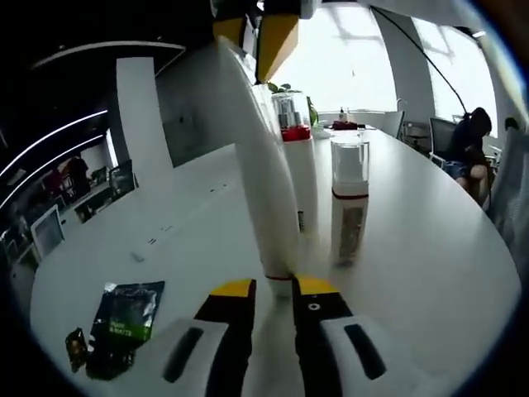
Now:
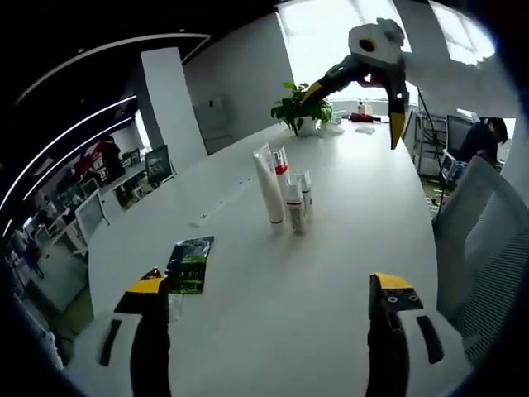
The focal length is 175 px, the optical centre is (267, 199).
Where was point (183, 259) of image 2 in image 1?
[111, 324]
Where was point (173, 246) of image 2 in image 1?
[102, 294]
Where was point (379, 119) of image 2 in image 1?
[363, 126]
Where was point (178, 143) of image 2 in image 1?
[146, 162]
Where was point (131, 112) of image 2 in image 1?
[102, 129]
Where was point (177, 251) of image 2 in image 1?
[106, 303]
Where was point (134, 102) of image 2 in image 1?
[105, 118]
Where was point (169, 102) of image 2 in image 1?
[139, 116]
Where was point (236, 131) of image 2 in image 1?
[207, 150]
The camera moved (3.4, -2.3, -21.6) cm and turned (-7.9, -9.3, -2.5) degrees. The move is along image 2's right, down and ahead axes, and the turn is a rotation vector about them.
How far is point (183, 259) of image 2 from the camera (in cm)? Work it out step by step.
Match in image 1: (111, 324)
Lens distortion: too large to triangulate
Depth by eye ≈ 36.0 cm
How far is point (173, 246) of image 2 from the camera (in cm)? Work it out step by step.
Match in image 1: (102, 294)
Lens distortion: too large to triangulate
Depth by eye ≈ 40.8 cm
